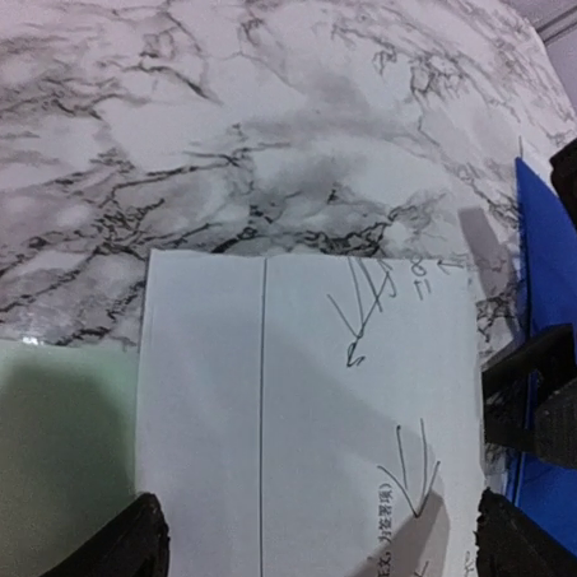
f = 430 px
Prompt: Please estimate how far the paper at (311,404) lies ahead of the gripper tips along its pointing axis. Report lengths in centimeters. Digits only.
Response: 3.8

